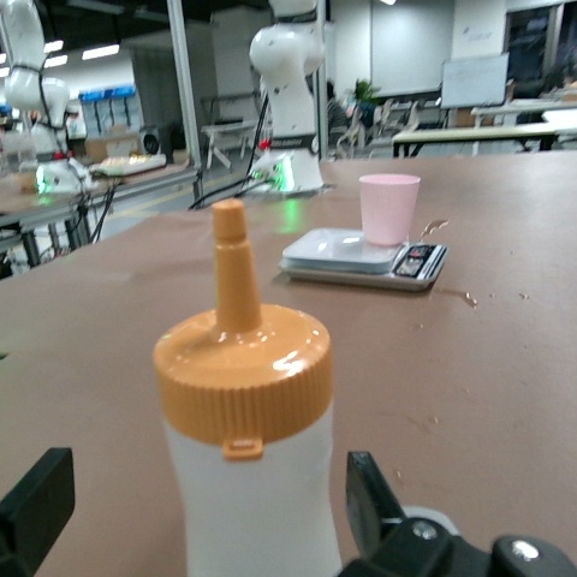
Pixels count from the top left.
> Do you need to move left to be aligned with the bottle near (248, 482)? Reply YES or NO.
NO.
> Depth of the bottle near (248, 482) from the viewer (inches)?
5.3
